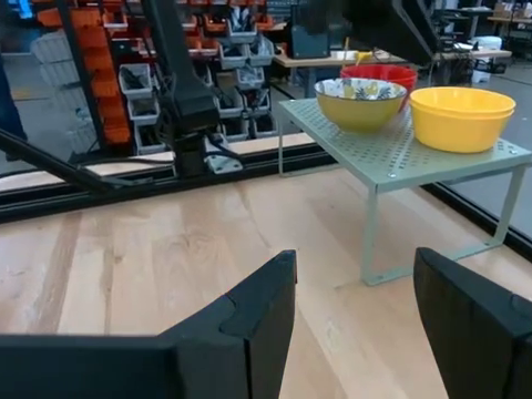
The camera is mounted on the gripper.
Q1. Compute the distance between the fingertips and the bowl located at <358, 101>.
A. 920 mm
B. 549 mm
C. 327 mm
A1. C

